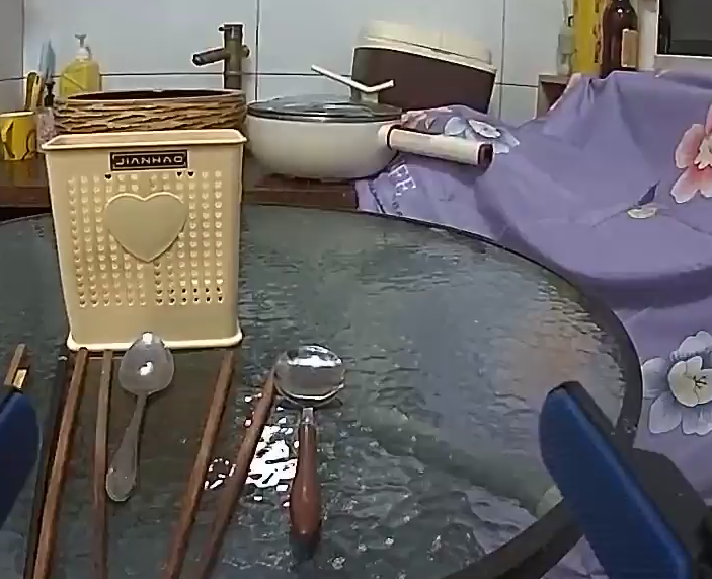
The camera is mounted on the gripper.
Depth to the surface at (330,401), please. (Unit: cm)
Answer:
40.1
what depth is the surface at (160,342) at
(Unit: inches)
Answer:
16.6
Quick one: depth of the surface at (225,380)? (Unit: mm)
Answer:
409
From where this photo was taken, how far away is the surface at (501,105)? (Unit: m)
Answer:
1.484
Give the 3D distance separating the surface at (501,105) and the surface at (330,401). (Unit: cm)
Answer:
126.4
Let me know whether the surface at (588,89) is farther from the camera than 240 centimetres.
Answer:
No.
